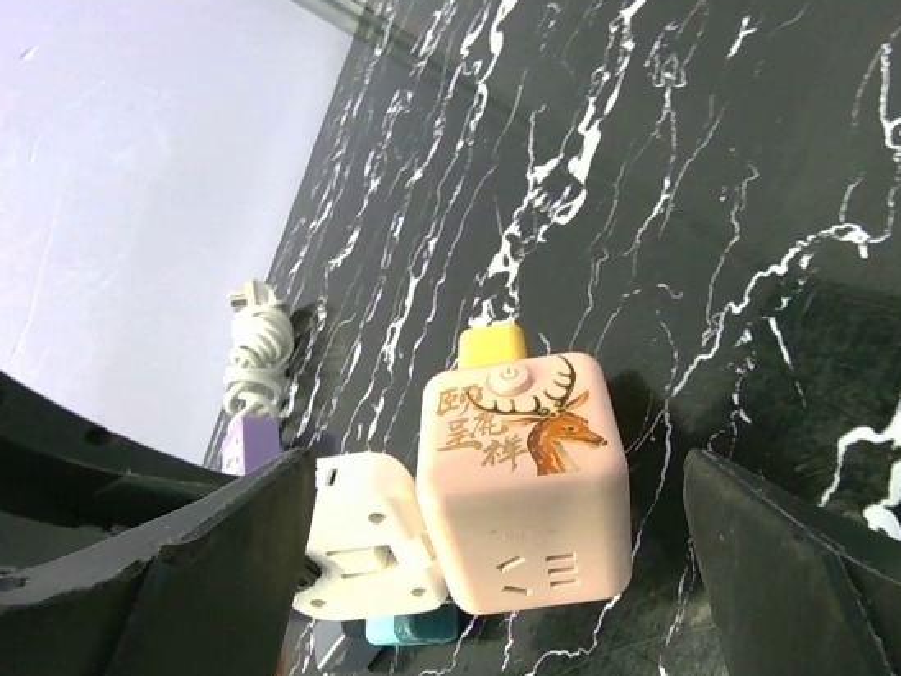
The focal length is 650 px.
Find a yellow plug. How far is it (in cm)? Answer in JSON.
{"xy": [496, 343], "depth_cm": 24.0}
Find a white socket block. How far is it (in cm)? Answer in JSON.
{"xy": [370, 545], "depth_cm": 19.2}
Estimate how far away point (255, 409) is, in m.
0.557
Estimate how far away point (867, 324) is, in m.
0.178
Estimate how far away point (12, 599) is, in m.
0.066
